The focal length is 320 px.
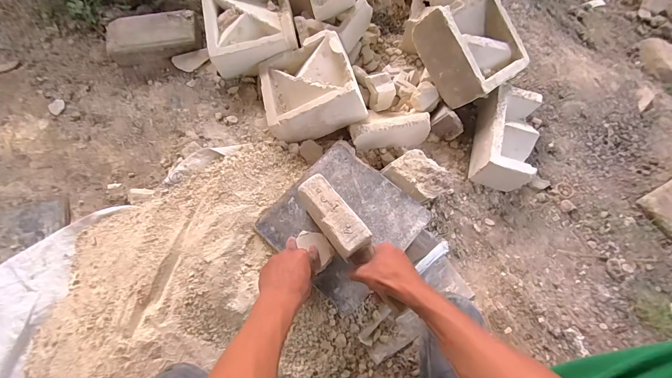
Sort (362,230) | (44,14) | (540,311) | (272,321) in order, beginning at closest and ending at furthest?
(272,321), (362,230), (540,311), (44,14)

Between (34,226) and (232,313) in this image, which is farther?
(34,226)

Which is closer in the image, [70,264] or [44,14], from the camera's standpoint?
[70,264]

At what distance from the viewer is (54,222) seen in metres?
0.655

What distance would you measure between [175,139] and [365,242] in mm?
512

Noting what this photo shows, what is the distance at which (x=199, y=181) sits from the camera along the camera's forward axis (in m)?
0.669

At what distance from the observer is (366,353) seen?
0.595 m

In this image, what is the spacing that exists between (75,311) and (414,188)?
0.661 metres

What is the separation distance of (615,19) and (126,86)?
5.320ft

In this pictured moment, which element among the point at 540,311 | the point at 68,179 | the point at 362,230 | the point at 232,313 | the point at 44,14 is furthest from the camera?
the point at 44,14

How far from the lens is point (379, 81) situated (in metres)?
0.731

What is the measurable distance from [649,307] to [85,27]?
1.427 meters

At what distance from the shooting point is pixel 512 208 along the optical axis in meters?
0.709

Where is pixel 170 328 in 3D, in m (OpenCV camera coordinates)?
(-0.276, 0.233, 0.541)

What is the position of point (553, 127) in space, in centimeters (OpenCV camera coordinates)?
(51.6, -14.6, 76.7)

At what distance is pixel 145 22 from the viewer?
0.782m

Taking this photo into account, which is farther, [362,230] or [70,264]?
[70,264]

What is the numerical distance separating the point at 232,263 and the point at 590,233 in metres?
0.725

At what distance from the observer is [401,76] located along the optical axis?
0.776 metres

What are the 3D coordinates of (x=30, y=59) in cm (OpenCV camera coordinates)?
(-77.4, -32.8, 81.9)

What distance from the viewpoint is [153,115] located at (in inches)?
30.01

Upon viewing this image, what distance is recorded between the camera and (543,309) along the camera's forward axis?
0.623 metres

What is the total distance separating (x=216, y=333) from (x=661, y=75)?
4.465ft
